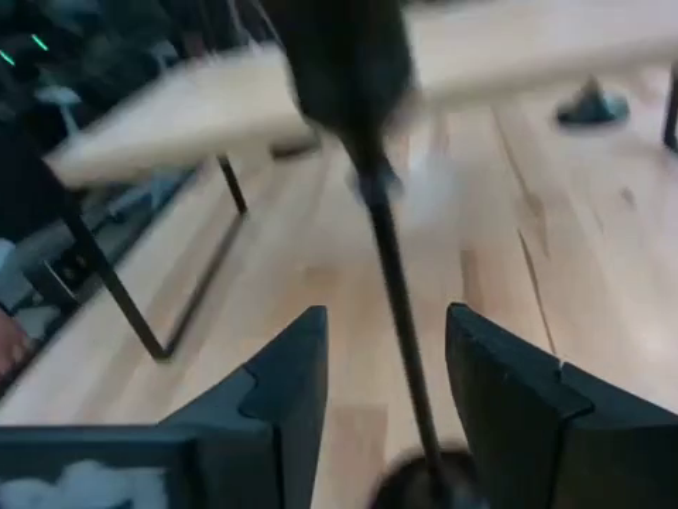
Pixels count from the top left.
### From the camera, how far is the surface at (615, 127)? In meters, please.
Estimated at 0.426 m.

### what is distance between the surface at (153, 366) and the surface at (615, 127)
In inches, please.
Around 17.7 in, point to point.

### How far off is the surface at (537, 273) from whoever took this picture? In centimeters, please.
That's 29.8 cm.

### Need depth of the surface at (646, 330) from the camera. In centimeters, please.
24.1 cm from the camera.

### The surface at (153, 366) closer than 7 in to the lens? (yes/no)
no

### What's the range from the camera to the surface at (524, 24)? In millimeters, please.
The camera is 239 mm from the surface at (524, 24).

